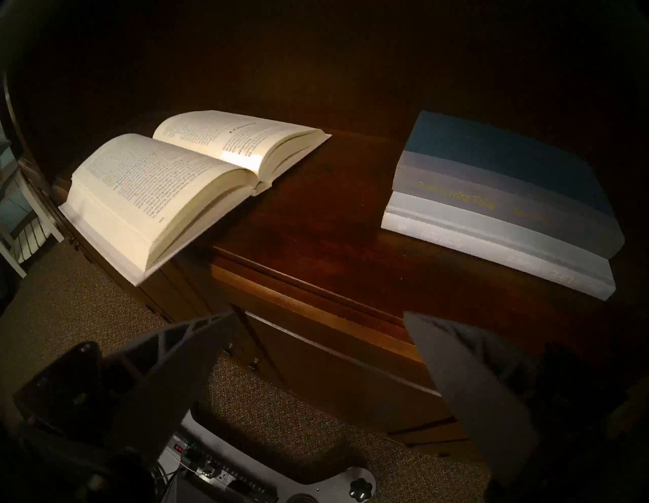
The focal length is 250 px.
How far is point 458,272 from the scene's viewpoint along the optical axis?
205 mm

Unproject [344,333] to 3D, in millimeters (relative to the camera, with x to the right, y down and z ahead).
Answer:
(19, 67, 195)

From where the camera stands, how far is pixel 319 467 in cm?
68.1

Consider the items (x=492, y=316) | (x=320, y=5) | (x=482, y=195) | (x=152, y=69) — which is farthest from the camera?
(x=152, y=69)

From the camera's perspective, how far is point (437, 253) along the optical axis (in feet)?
0.722

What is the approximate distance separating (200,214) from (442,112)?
32.9 centimetres

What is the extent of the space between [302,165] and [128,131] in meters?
0.433

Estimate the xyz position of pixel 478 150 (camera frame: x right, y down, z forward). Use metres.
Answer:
(0.171, -0.107, 0.245)

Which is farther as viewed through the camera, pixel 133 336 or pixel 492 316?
pixel 133 336

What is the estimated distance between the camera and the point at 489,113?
0.282 meters

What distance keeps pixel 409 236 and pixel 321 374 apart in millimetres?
234

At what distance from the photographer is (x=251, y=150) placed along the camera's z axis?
0.914 ft

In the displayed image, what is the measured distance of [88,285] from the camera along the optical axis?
3.767 feet

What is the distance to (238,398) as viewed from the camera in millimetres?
826

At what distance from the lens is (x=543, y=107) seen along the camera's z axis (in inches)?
9.47

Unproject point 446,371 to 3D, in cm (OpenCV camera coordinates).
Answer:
(4.2, 4.0, 7.6)

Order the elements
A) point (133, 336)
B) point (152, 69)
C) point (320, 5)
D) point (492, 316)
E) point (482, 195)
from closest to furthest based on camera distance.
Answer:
point (492, 316)
point (482, 195)
point (320, 5)
point (152, 69)
point (133, 336)

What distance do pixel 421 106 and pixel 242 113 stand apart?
32.6cm

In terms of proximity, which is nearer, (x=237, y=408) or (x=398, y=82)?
(x=398, y=82)

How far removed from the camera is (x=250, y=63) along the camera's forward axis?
0.370 m

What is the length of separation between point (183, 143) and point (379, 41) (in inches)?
11.66

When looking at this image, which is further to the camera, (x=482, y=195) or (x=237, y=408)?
(x=237, y=408)

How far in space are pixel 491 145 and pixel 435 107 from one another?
0.101 m
